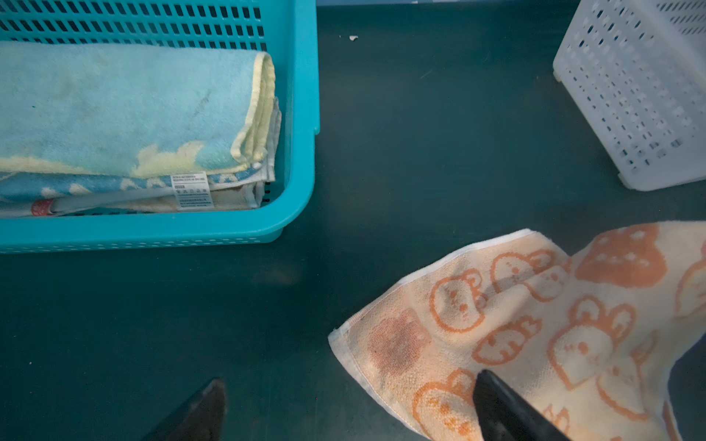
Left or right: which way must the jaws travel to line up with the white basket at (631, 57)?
right
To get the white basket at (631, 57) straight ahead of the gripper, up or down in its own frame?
up
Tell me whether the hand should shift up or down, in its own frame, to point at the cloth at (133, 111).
up
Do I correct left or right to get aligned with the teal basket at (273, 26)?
left
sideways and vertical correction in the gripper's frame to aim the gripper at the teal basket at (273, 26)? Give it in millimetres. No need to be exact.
72 to the left, then 151 up
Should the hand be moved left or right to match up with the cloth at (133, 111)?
left
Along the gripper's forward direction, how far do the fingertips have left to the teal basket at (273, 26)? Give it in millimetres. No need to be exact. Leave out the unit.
247
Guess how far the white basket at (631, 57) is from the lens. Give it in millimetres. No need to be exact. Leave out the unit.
230
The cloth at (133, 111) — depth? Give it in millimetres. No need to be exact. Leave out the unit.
203
